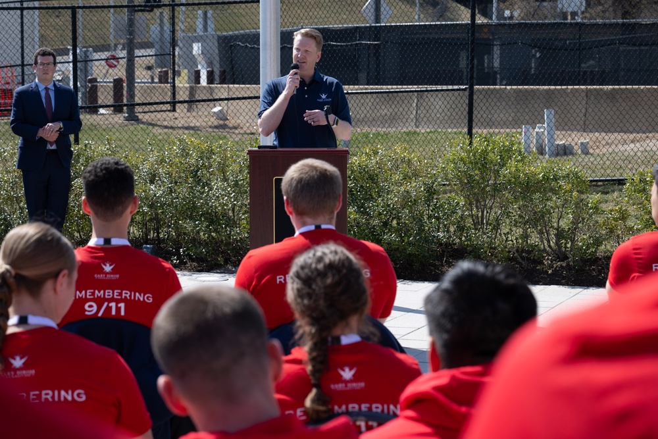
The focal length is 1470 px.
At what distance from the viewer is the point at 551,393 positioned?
1.39 metres

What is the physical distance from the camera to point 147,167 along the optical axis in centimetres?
1723

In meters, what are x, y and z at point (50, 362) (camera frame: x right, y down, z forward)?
(-0.86, 0.44, 4.54)

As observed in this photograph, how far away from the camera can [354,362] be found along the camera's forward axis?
449 cm

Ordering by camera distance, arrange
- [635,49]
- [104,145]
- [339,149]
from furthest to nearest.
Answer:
[635,49]
[104,145]
[339,149]

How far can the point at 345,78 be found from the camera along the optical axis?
38647mm

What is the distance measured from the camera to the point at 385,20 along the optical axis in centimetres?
6114

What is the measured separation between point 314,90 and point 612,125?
23390mm

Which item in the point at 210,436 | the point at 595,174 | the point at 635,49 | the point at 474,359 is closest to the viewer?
the point at 210,436

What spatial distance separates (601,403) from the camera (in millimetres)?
1363

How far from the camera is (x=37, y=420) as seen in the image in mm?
2353

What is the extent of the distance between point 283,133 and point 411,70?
89.8ft

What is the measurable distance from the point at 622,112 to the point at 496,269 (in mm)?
29832

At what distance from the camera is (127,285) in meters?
6.19

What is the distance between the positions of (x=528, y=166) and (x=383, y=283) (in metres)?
8.88

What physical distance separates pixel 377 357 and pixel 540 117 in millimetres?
31760

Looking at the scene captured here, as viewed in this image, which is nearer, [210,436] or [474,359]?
[210,436]

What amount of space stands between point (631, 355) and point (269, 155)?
361 inches

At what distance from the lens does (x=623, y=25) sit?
3399 centimetres

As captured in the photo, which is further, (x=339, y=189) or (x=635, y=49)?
(x=635, y=49)

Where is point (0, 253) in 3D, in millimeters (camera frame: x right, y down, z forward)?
(-1126, 117, 5044)

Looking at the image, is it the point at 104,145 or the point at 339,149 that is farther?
the point at 104,145

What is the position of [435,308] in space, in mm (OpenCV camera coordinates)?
(268, 222, 3685)
